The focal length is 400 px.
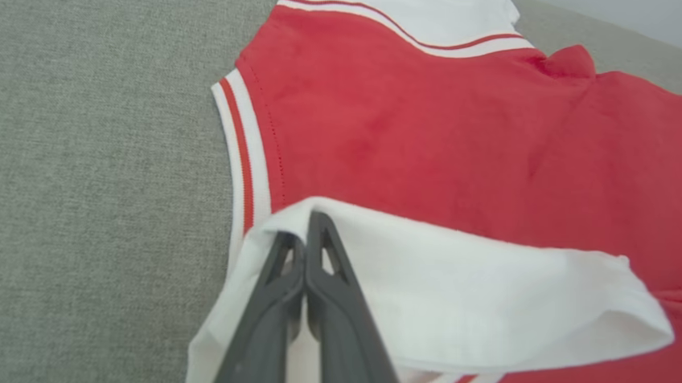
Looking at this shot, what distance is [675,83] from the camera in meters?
0.323

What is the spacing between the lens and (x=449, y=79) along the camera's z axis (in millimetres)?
208

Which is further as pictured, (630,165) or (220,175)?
(630,165)

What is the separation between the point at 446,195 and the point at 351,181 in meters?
0.044

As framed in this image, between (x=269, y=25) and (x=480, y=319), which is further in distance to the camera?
(x=269, y=25)

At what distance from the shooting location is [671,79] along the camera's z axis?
0.325m

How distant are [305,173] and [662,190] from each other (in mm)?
196

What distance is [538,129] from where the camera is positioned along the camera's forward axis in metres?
0.205

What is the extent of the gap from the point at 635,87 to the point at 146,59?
288 mm

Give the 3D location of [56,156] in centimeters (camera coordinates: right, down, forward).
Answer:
(-10.3, -1.2, 13.0)

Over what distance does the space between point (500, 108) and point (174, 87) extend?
0.511 ft

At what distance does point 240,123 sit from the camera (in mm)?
157

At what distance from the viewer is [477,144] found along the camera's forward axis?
7.50 inches

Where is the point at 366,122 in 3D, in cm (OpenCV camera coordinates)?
(1.0, -3.0, 17.3)

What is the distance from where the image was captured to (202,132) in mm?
153

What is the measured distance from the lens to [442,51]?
8.63 inches

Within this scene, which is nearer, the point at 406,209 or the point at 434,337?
the point at 434,337

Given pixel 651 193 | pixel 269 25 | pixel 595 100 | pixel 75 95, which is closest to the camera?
pixel 75 95

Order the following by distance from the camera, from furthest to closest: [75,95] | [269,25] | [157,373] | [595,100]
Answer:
[595,100] > [269,25] > [75,95] > [157,373]

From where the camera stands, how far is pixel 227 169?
0.149 m

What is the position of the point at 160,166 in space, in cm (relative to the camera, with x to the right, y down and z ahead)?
(-6.8, -0.9, 14.1)

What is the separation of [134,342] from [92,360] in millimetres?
13

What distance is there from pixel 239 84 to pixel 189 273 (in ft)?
0.271
